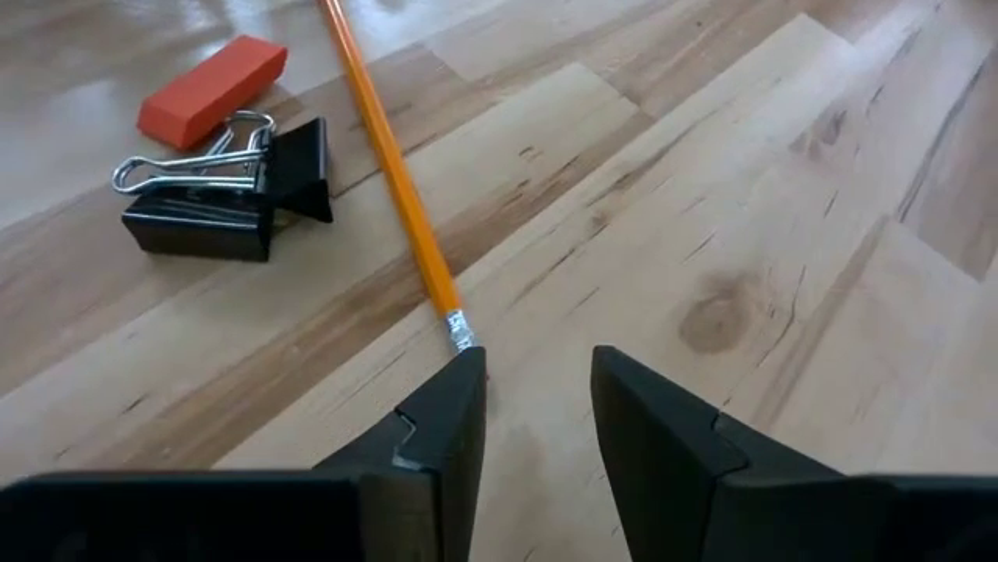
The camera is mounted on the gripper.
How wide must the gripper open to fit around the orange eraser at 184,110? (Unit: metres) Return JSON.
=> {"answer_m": 0.019}
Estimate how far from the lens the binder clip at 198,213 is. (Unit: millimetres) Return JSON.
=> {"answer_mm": 130}
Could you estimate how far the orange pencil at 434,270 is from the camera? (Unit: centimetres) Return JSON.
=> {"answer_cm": 14.4}
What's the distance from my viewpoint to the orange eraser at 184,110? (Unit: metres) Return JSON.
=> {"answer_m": 0.147}
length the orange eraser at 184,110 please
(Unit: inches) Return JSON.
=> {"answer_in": 2.0}
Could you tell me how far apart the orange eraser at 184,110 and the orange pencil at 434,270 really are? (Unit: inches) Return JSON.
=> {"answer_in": 3.5}
